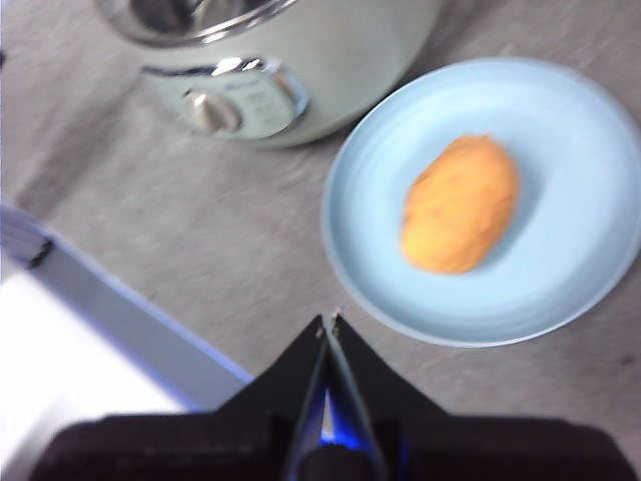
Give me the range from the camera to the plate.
About 28.3 cm
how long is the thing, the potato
About 8.7 cm
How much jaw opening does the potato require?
About 6.0 cm
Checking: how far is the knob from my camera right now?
About 30.9 cm
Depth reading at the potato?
About 26.1 cm
